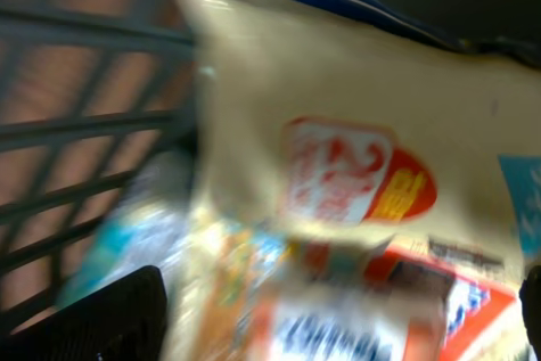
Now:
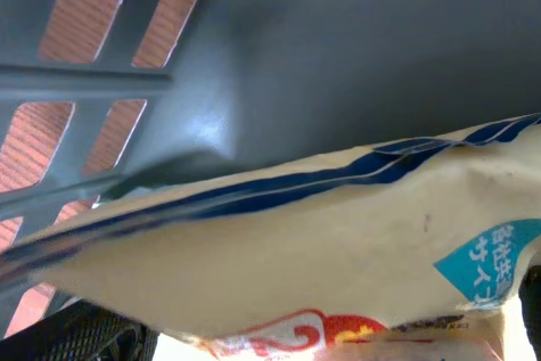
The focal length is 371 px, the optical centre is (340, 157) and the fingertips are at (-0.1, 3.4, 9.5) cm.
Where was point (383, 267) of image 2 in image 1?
[455, 132]
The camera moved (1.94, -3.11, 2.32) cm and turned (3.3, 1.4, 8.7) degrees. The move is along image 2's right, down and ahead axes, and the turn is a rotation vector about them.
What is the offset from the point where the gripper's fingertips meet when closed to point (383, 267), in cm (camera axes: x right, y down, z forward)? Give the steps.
In image 1: (455, 132)
Lens distortion: small
Without the rotation = (455, 132) rotated by (-3.3, -1.4, -8.7) degrees = (441, 137)
Parallax in y = 137 - 267 = -130 px
Pixels from centre = 137 - 157 = -20 px
Depth = (focal length * move down - pixels from centre * move ahead) / parallax = (371 * (-3.11) - (-20) * 2.32) / (-130) = (-1153.81 - (-46.4)) / (-130) = -1107.41 / (-130) = 8.5 cm
Right of the camera = (x - centre x) * depth / focal length = (383 - 340) * 8.5 / 371 = 1.0 cm
Down from the camera = (y - centre y) * depth / focal length = (267 - 157) * 8.5 / 371 = 2.5 cm
Offset = (right, down, depth) - fingertips = (1.0, 2.5, 8.5) - (-0.1, 3.4, 9.5) = (1.1, -0.9, -1.0) cm
Between the fingers? maybe
